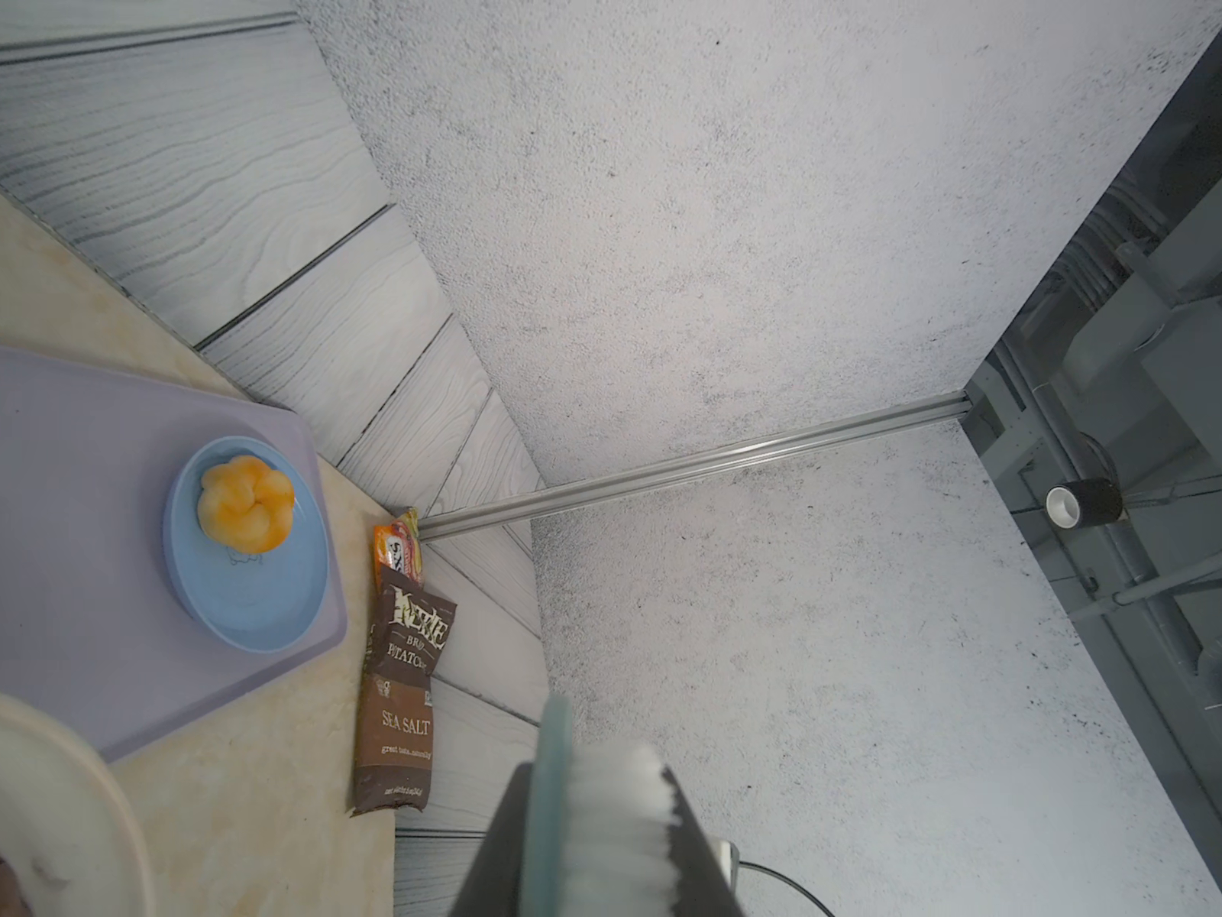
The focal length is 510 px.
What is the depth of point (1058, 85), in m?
0.53
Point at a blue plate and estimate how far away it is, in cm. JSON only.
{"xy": [251, 597], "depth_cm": 49.1}
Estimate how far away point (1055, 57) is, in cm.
50.7
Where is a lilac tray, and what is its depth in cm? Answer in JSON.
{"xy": [27, 453], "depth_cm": 34.4}
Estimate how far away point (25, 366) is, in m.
0.35
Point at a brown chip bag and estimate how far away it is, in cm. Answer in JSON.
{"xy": [404, 638], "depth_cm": 67.8}
